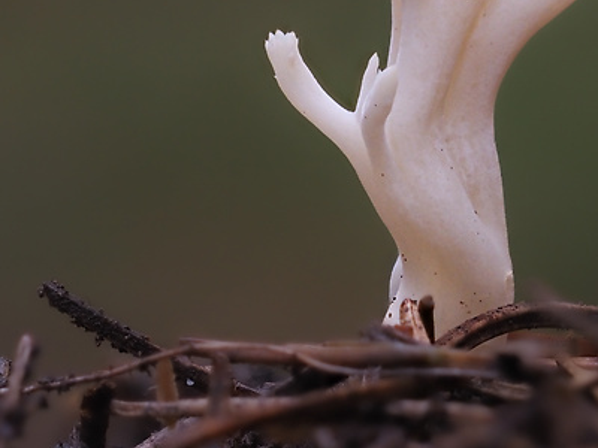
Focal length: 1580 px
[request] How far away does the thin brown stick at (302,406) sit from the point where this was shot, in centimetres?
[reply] Around 10.2 cm.
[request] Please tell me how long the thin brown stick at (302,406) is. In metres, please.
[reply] Around 0.021 m.
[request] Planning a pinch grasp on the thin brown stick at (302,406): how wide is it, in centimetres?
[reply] Around 0.2 cm.
